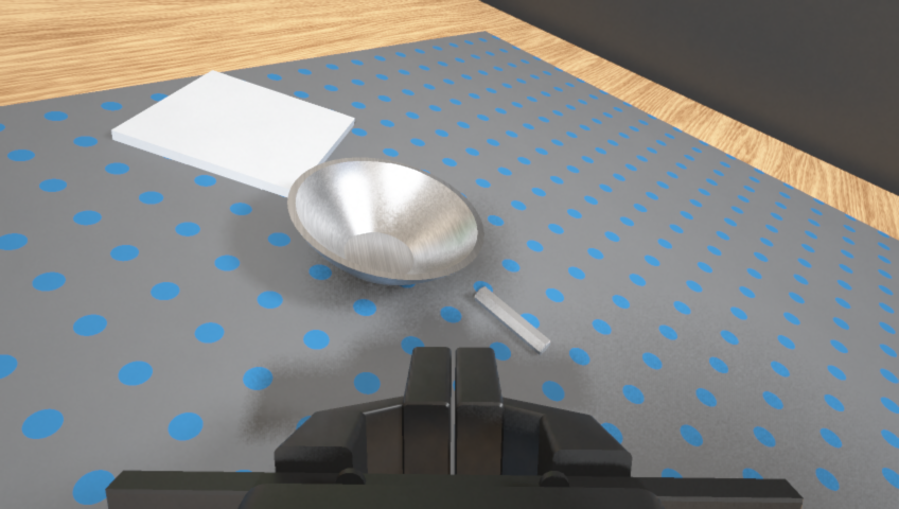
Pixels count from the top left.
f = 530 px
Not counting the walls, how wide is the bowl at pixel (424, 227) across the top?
78 mm

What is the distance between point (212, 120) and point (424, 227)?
133 mm

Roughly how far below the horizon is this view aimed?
38°

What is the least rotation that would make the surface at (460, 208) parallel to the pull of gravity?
35°

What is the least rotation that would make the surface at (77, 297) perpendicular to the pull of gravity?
0°

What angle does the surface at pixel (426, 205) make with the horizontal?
48°

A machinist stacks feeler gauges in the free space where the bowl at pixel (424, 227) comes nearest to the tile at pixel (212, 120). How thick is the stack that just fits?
22 mm

